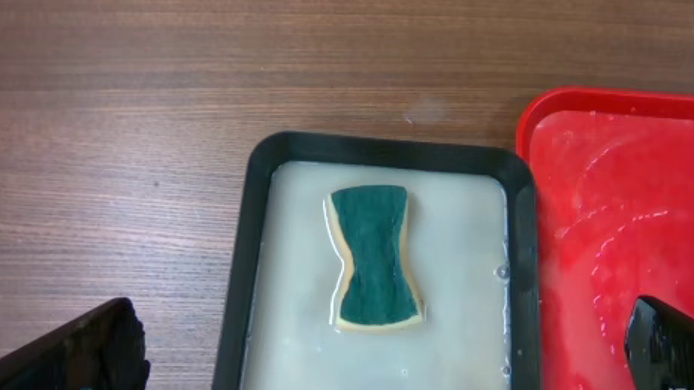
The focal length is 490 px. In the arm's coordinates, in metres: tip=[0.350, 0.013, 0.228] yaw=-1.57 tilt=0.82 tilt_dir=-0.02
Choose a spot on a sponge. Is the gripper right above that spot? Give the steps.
Sponge: at (376, 302)
Where the gripper would land: (374, 332)
Offset right in the picture ≈ 0.001 m
Offset up in the picture ≈ 0.017 m
Picture right, in the arm's axes = (cos(yaw), sin(yaw)) = (cos(-1.57), sin(-1.57)) = (0.001, -1.000)
Picture up, in the arm's axes = (-sin(yaw), cos(yaw)) = (1.000, 0.001)
Move = offset right · picture right + offset up · picture up = 0.001 · (0.001, -1.000) + 0.017 · (1.000, 0.001) = (0.017, -0.001) m
Target = tip + move = (0.350, 0.013) + (0.017, -0.001) = (0.367, 0.012) m
Distance to move = √(0.017² + (-0.001)²) = 0.017 m
Lined up (within 0.02 m)? 0.017 < 0.02, so yes
